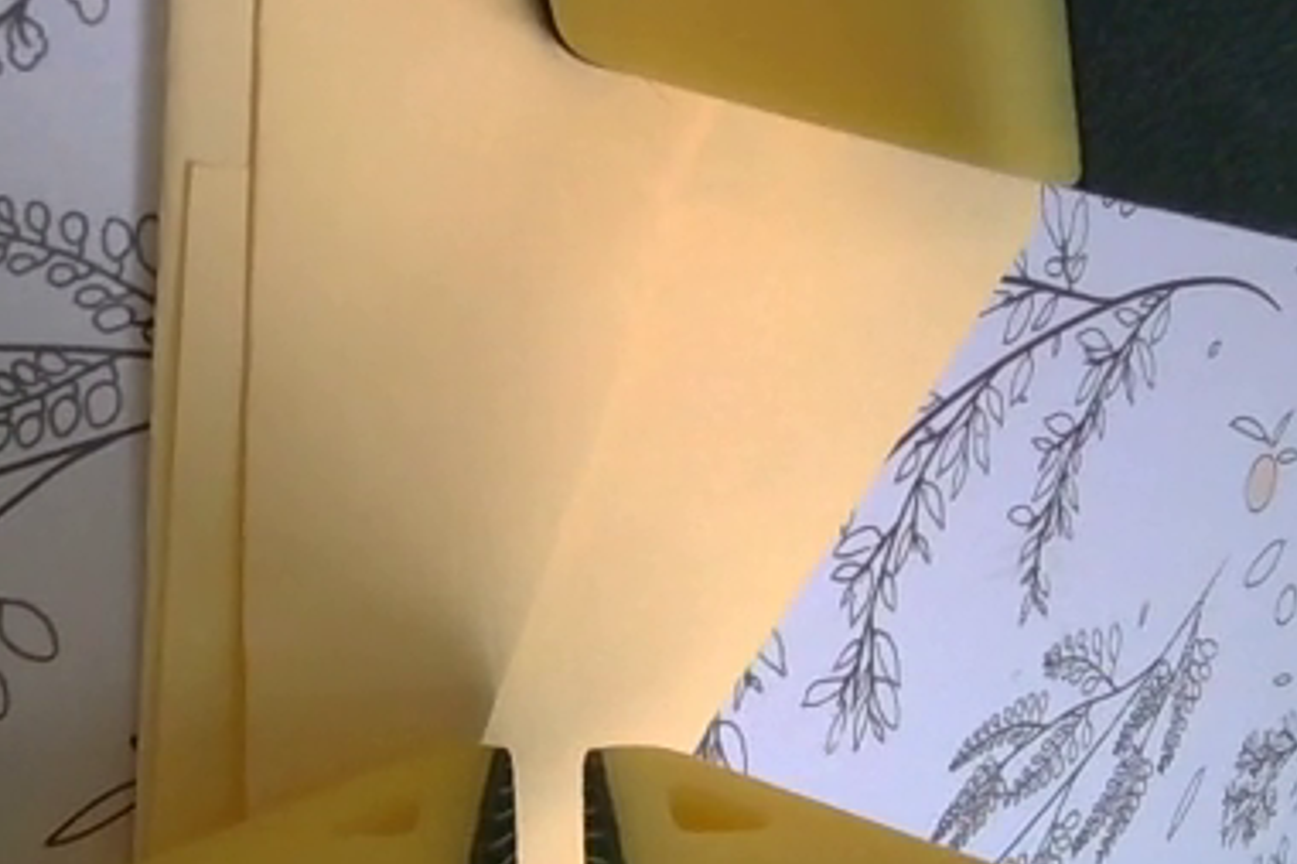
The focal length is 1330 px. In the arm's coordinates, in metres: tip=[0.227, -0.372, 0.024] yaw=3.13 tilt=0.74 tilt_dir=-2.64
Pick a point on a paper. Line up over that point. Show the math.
Paper: pixel (448, 182)
Where the gripper would land: (474, 763)
Error right in the image ≈ -0.002 m
Error up in the image ≈ 0.044 m
Image right, in the arm's axes = (cos(yaw), sin(yaw)) = (cos(3.13), sin(3.13)) = (-1.000, 0.012)
Image up, in the arm's axes = (-sin(yaw), cos(yaw)) = (-0.012, -1.000)
Move = error right * image right + error up * image up = -0.002 * (-1.000, 0.012) + 0.044 * (-0.012, -1.000) = (0.001, -0.044) m
Target = tip + move = (0.227, -0.372) + (0.001, -0.044) = (0.228, -0.416) m
Distance to move = sqrt(0.001^2 + (-0.044)^2) = 0.044 m
Lined up already (within 0.02 m)? 0.044 >= 0.02, so no
